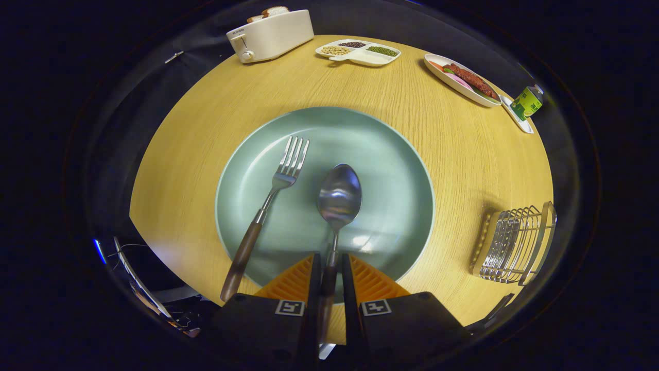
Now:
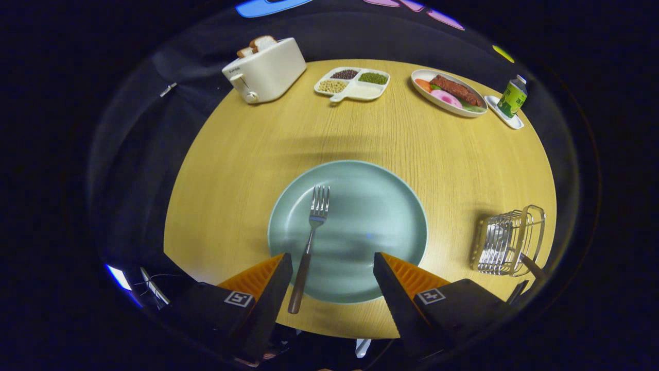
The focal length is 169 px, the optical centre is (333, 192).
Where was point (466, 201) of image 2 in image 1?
[474, 188]
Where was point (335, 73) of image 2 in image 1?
[342, 43]
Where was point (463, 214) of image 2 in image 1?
[471, 203]
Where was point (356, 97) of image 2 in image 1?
[359, 60]
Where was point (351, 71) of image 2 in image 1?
[360, 43]
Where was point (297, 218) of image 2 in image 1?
[258, 174]
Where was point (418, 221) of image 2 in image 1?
[422, 197]
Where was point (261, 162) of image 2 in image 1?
[236, 113]
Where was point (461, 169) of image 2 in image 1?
[471, 149]
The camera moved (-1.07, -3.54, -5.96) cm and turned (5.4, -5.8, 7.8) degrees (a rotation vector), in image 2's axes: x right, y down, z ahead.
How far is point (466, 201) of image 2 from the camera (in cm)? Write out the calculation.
In image 1: (474, 188)
Lens distortion: too large to triangulate
Estimated depth ≈ 19.8 cm
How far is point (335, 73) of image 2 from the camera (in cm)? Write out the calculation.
In image 1: (342, 43)
Lens distortion: too large to triangulate
Estimated depth ≈ 33.6 cm
